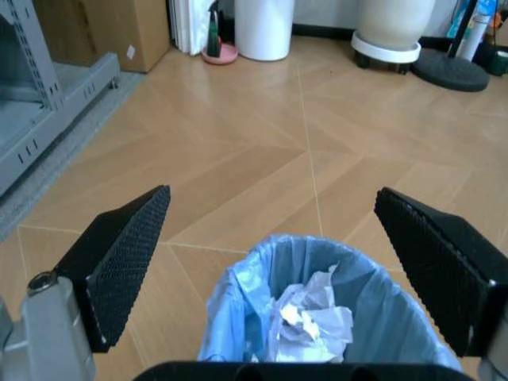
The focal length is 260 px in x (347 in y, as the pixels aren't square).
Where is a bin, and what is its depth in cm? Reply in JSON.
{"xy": [263, 21], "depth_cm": 142.2}
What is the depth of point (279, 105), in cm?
117.7
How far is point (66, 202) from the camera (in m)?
0.75
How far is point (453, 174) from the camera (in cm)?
92.2
